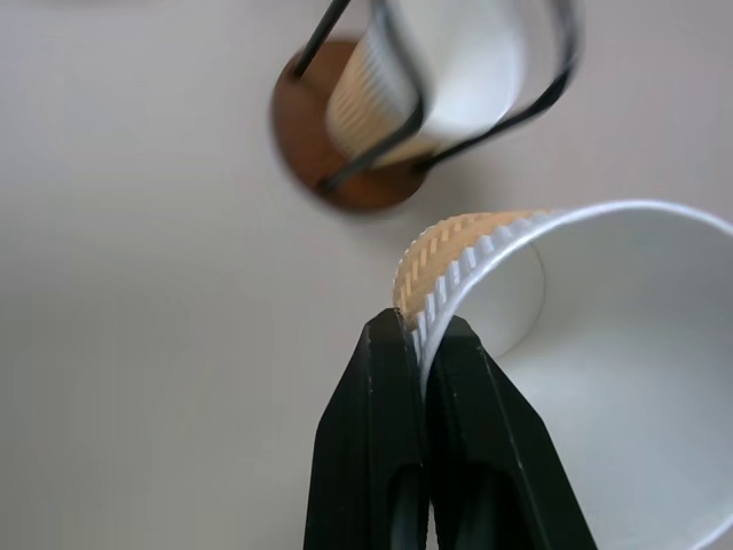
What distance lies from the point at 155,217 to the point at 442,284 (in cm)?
19.9

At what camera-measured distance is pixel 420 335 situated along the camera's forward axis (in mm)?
75

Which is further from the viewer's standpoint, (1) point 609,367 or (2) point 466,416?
(1) point 609,367

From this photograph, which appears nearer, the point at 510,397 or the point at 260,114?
the point at 510,397

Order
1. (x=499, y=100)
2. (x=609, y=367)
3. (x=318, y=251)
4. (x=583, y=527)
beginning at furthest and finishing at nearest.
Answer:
(x=318, y=251)
(x=499, y=100)
(x=609, y=367)
(x=583, y=527)

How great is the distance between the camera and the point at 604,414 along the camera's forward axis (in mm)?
115

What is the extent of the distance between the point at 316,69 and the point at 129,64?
9.8 cm

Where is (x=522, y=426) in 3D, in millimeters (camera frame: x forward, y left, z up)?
(62, -22, -21)

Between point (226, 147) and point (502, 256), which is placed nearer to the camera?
point (502, 256)

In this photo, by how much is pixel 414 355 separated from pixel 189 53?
0.24 metres

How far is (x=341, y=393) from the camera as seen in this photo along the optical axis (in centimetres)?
6.9

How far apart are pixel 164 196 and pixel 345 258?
0.10 m

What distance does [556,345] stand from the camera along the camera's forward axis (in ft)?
0.44

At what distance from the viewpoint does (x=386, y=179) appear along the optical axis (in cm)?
27.7

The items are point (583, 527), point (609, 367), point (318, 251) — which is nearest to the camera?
point (583, 527)

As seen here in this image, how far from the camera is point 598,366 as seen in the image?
0.399 ft

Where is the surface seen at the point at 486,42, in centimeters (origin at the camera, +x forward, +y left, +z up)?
(20.9, -5.8, 10.8)

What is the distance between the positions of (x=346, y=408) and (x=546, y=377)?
0.09 metres

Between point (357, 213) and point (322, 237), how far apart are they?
0.03m

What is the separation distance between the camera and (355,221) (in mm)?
277

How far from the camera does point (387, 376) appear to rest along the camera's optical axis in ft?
0.22

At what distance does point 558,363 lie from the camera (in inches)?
5.19

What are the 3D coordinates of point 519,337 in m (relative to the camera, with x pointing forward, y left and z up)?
(0.142, -0.050, -0.020)
